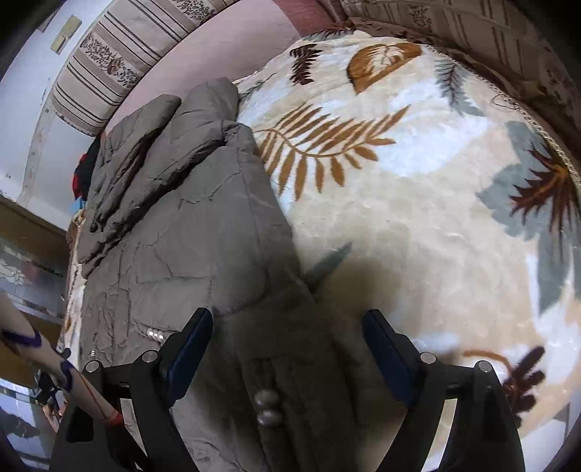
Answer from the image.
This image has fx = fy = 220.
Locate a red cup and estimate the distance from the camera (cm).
not in view

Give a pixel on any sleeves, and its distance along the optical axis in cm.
(142, 151), 26.9 centimetres

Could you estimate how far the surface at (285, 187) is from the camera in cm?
19.0

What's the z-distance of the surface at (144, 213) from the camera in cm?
29.1

